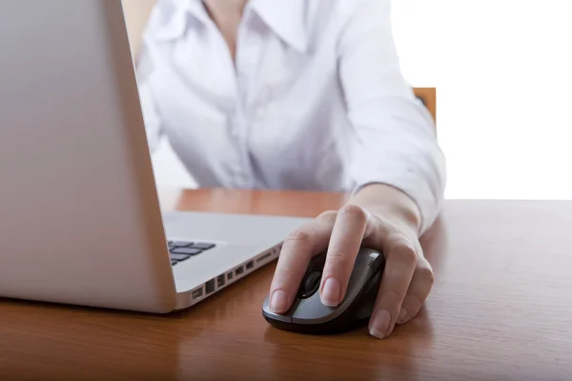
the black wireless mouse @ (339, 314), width 5.4 cm or so.
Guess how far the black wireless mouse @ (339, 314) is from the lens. Its depth is about 60.1 cm.
